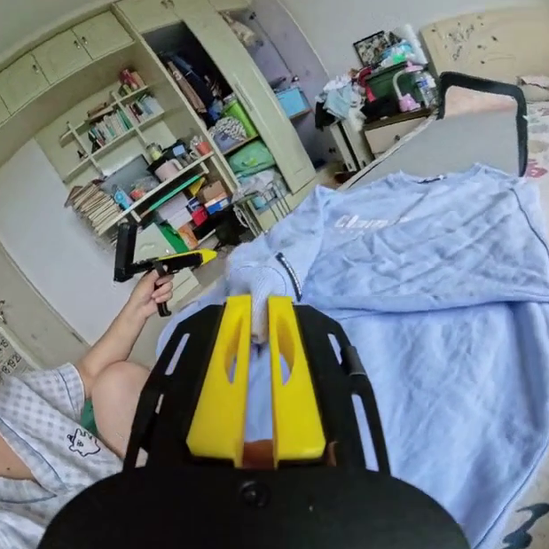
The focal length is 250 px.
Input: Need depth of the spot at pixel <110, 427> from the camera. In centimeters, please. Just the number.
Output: 39.3
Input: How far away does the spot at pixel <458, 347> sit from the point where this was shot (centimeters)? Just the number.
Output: 21.0
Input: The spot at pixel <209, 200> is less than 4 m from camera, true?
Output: yes
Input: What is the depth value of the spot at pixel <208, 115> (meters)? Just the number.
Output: 2.314
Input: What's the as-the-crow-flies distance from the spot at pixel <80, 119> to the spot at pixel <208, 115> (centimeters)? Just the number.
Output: 156.5
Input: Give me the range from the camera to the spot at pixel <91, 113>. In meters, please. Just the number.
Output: 2.000
